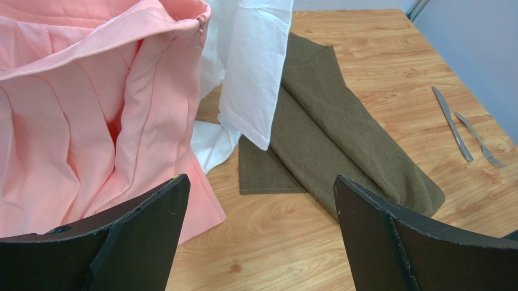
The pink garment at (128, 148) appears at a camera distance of 30.9 centimeters.
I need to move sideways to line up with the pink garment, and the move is 15.9 centimeters left.
